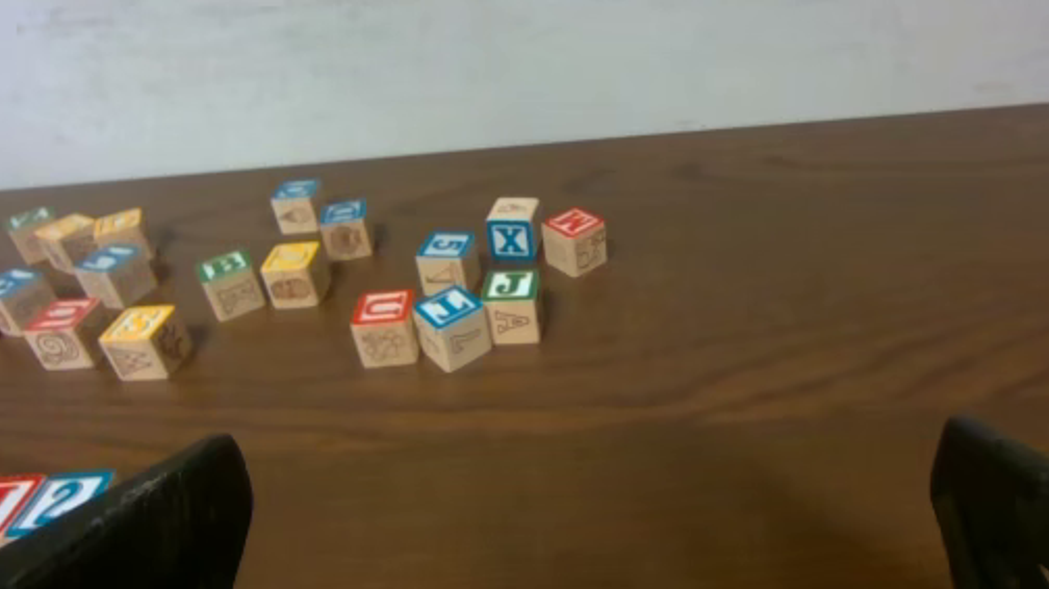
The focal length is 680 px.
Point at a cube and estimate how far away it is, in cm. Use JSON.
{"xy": [450, 313], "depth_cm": 35.8}
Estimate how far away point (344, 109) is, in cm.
60.1
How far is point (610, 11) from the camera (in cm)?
56.8
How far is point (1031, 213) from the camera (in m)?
0.457
